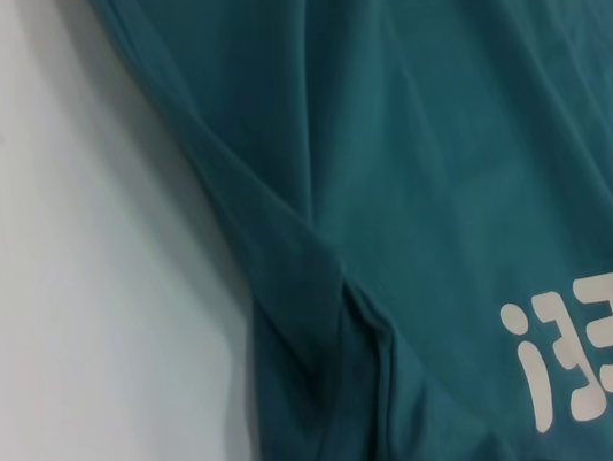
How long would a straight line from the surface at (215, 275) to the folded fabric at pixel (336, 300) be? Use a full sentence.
A string stretched from the surface at (215, 275) to the folded fabric at pixel (336, 300) would measure 3.8 centimetres.
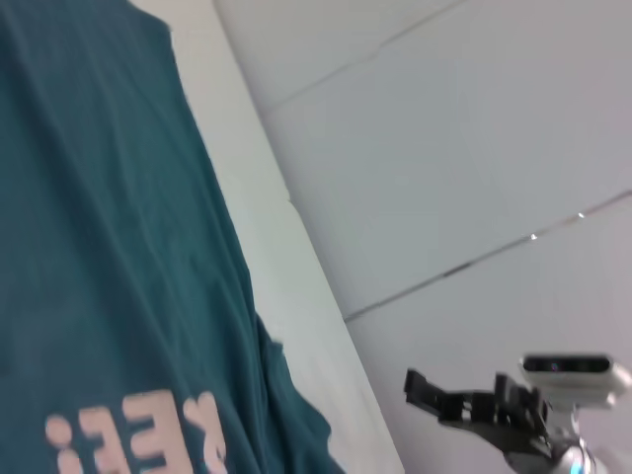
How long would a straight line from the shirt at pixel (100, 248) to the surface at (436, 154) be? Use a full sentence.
A string stretched from the shirt at pixel (100, 248) to the surface at (436, 154) would measure 65.5 centimetres.
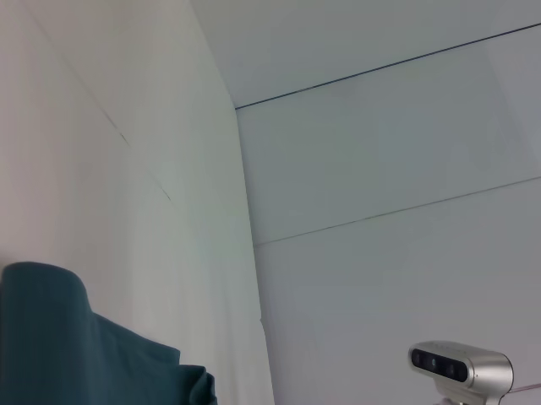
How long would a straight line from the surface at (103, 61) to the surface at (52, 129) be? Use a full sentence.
A string stretched from the surface at (103, 61) to the surface at (52, 129) would measure 16.0 centimetres.
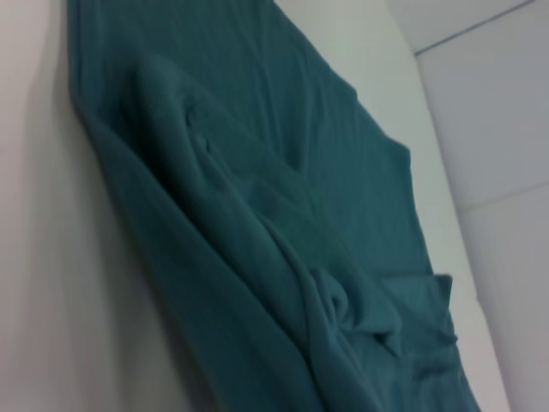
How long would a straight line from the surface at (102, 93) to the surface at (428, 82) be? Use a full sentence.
A string stretched from the surface at (102, 93) to the surface at (428, 82) would measure 98.6 centimetres.
